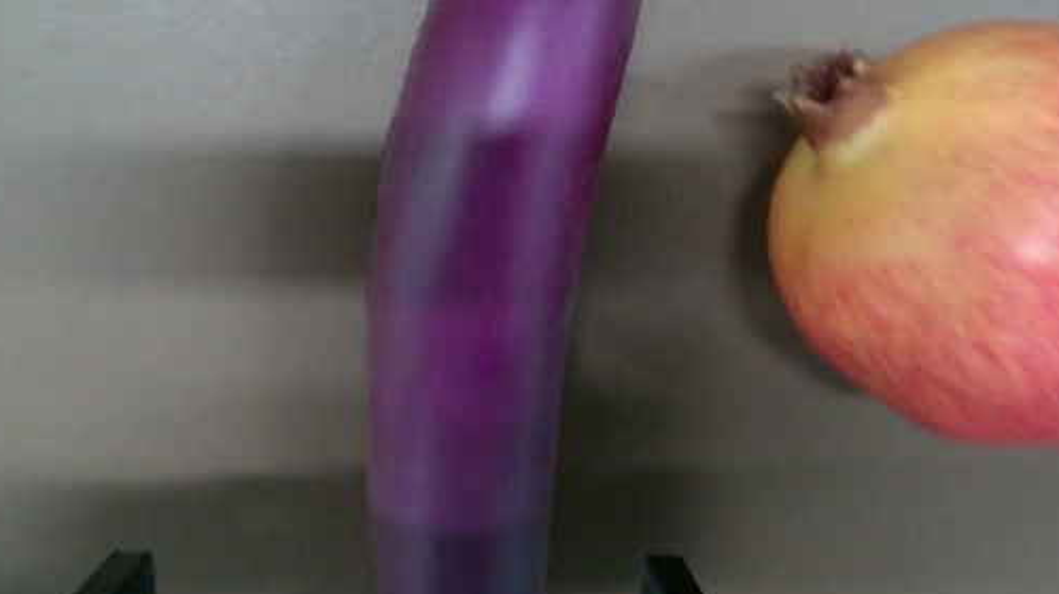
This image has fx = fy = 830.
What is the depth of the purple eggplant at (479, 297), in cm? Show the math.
Physical size ~ 3.7 cm
Edge pixels: (372, 283), (569, 310)
Size in pixels = sqrt((569 - 372)**2 + (310 - 283)**2) = 199 px
Depth = focal length * physical size / size in pixels = 830 * 3.7 / 199 = 15.4 cm
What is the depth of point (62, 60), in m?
0.163
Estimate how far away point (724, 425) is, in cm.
20.1
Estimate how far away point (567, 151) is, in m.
0.141
